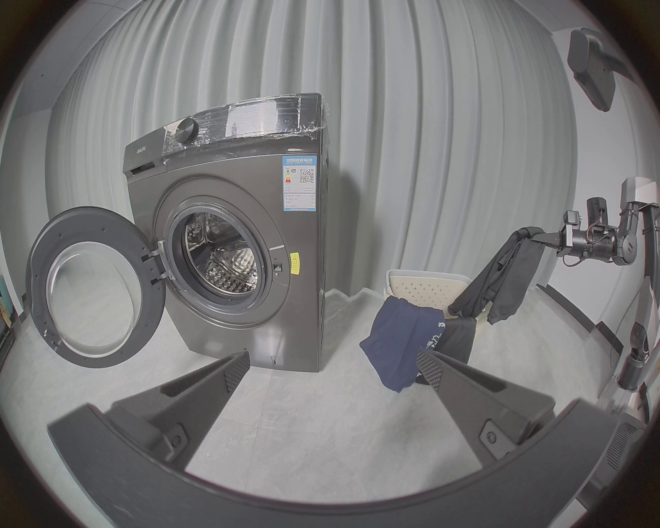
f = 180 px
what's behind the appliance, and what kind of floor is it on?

There's a pale grey pleated curtain behind it, and it stands on a light grey floor.

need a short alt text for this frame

A robot arm holds a dark garment above a laundry basket near an open washing machine.

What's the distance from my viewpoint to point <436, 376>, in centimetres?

7.5

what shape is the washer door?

round, like a ring

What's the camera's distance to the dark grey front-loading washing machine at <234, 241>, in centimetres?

70.9

